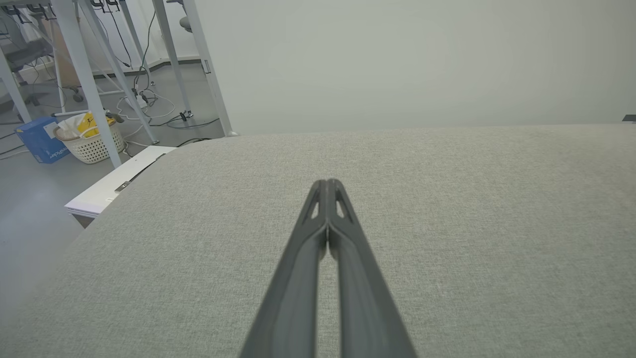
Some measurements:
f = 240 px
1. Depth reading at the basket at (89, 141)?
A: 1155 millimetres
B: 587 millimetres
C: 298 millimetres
A
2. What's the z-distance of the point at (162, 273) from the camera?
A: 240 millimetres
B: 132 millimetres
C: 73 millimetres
A
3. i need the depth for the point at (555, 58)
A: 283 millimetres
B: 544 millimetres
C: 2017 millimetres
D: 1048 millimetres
B
